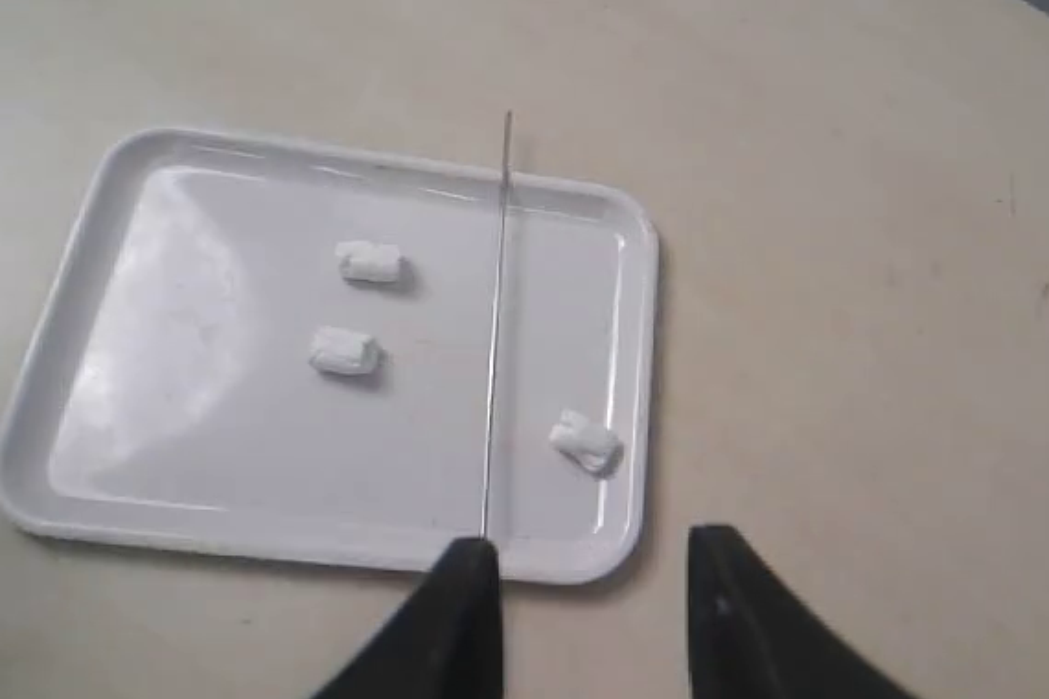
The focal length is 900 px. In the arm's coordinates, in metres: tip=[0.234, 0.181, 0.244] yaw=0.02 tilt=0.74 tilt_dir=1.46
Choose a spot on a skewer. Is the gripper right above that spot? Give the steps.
Skewer: pixel (495, 320)
Spot straight below the gripper: (493, 681)
Offset right in the picture ≈ -0.006 m
Offset up in the picture ≈ 0.159 m
Picture right, in the arm's axes = (cos(yaw), sin(yaw)) = (cos(0.02), sin(0.02)) = (1.000, 0.020)
Picture up, in the arm's axes = (-sin(yaw), cos(yaw)) = (-0.020, 1.000)
Move = offset right · picture right + offset up · picture up = -0.006 · (1.000, 0.020) + 0.159 · (-0.020, 1.000) = (-0.009, 0.159) m
Goal = tip + move = (0.234, 0.181) + (-0.009, 0.159) = (0.225, 0.340) m
Length of the move = √((-0.009)² + 0.159²) = 0.159 m
Lined up (within 0.02 m)? 0.159 ≥ 0.02, so no
